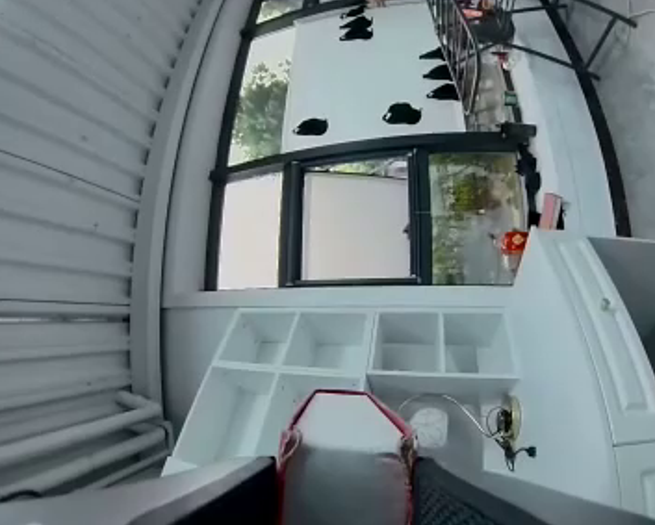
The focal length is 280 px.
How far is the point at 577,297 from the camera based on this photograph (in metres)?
0.497

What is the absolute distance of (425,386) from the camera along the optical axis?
85.6 cm

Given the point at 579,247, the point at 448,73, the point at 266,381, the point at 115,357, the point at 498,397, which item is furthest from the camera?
the point at 448,73

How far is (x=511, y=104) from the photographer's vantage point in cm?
143.4

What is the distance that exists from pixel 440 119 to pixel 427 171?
43.1cm

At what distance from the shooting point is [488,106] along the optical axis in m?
1.728

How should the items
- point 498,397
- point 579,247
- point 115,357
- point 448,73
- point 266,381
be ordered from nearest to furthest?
1. point 579,247
2. point 498,397
3. point 266,381
4. point 115,357
5. point 448,73

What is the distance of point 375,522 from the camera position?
2.66 inches

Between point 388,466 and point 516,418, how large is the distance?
90.1 cm

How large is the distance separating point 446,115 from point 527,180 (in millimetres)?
701

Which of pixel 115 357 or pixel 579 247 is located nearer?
pixel 579 247

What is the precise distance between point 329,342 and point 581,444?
1061 millimetres

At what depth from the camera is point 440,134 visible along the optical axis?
1.641 meters

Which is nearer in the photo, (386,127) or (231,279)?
(386,127)

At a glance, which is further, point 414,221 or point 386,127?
point 386,127

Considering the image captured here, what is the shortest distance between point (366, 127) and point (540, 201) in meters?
1.207

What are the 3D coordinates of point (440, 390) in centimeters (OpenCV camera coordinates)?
(39.4, 43.2, 85.1)

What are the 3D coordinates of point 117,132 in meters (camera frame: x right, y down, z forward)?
(-1.449, -0.968, 1.720)

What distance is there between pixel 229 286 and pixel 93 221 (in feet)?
3.383

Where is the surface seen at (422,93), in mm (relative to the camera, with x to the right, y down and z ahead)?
(632, -1207, 1840)

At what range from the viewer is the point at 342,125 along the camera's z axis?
1.983 metres

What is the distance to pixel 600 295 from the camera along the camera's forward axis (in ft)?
1.566

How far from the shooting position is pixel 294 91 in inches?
87.12
